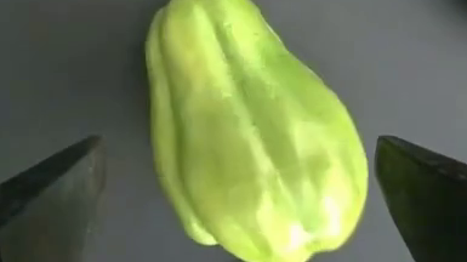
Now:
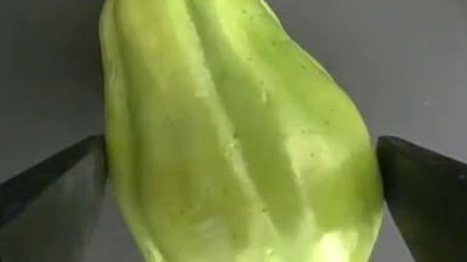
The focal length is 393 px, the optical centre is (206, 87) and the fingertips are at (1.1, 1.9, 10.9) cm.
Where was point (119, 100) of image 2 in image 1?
[164, 100]
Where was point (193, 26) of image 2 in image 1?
[219, 46]
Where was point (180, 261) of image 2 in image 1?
[214, 221]
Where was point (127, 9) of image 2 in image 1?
[169, 34]
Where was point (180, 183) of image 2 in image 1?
[213, 160]
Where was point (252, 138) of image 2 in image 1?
[265, 125]
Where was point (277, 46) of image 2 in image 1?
[280, 58]
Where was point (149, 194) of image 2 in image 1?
[189, 169]
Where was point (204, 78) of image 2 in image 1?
[229, 83]
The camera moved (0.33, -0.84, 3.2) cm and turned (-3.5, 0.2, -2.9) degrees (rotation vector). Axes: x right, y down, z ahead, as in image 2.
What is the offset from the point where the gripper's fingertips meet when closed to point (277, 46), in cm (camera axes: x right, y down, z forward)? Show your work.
Match in image 1: (280, 58)
Lens distortion: small
Without the rotation = (280, 58) rotated by (3.5, -0.2, 2.9) degrees = (281, 38)
Disparity in y = 38 - 46 = -8 px, too small to triangulate
Depth ~ 9.6 cm
Right of the camera = (x - centre x) * depth / focal length = (277 - 206) * 9.6 / 393 = 1.7 cm
Down from the camera = (y - centre y) * depth / focal length = (46 - 87) * 9.6 / 393 = -1.0 cm
From the fingertips = (right, down, depth) - fingertips = (1.7, -1.0, 9.6) - (1.1, 1.9, 10.9) = (0.6, -2.9, -1.3) cm
Would the fingertips close on that exact spot? no
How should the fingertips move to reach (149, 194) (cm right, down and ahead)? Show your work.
Match in image 1: (189, 169)
Lens distortion: small
Without the rotation = (189, 169) rotated by (3.5, -0.2, 2.9) degrees = (184, 143)
Disparity in y = 143 - 194 = -51 px
Pixels from centre = 143 - 87 = 56 px
Depth = (focal length * move down - pixels from centre * move ahead) / disparity = (393 * (-0.84) - 56 * 3.2) / (-51) = (-330.12 - 179.2) / (-51) = -509.32 / (-51) = 10.0 cm
Right of the camera = (x - centre x) * depth / focal length = (149 - 206) * 10.0 / 393 = -1.5 cm
Down from the camera = (y - centre y) * depth / focal length = (194 - 87) * 10.0 / 393 = 2.7 cm
From the fingertips = (right, down, depth) - fingertips = (-1.5, 2.7, 10.0) - (1.1, 1.9, 10.9) = (-2.6, 0.8, -0.9) cm
Would the fingertips close on that exact spot? maybe
